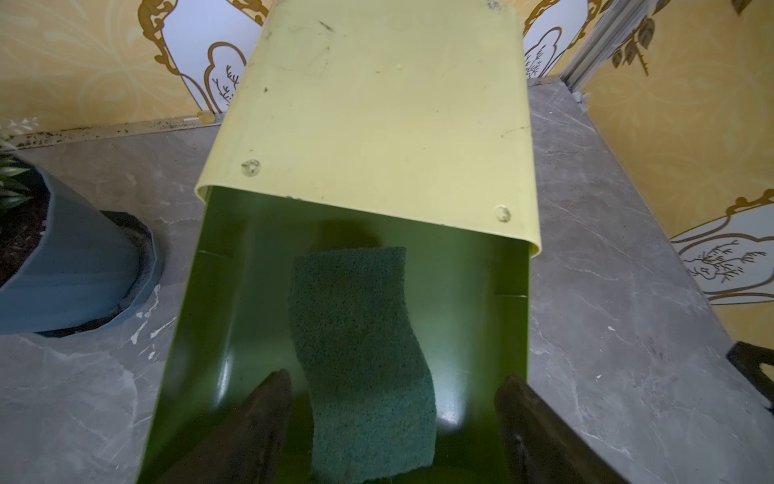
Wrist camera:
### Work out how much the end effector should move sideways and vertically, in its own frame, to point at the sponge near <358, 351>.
0.017 m left, 0.031 m down

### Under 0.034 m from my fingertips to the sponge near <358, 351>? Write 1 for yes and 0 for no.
0

